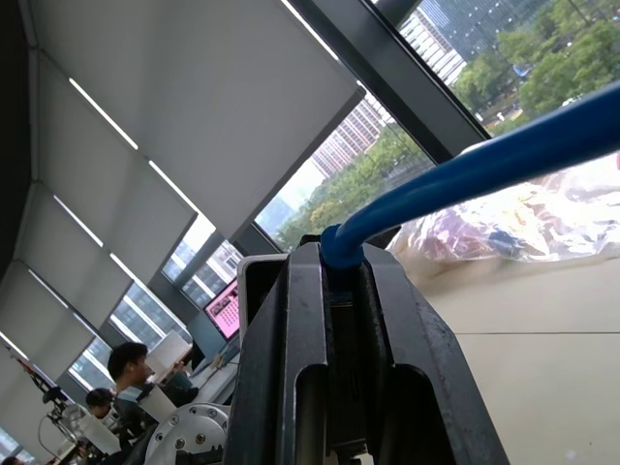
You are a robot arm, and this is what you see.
1. From where this photo was taken, how far away is the spot at pixel 477,394 (cm)? Answer in a sentence.
The distance between the lens and the spot at pixel 477,394 is 5.7 cm.
2. The spot at pixel 450,355 or the spot at pixel 471,229, which one's closer? Answer in a sentence.
Comparing the spot at pixel 471,229 and the spot at pixel 450,355, the smaller distance from the camera belongs to the spot at pixel 450,355.
3. Depth estimate for the spot at pixel 343,304, please. I need it in cm. Answer in a sentence.
The picture puts the spot at pixel 343,304 at a depth of 7.9 cm.
4. Quick one: the spot at pixel 580,176 or the spot at pixel 358,224, which is farther out from the camera? Answer in a sentence.
For the spot at pixel 358,224 versus the spot at pixel 580,176, the deeper object is the spot at pixel 580,176.
5. Report the depth value at the spot at pixel 519,249. I need it in cm. Answer in a sentence.
The spot at pixel 519,249 lies at roughly 44.3 cm from the camera.
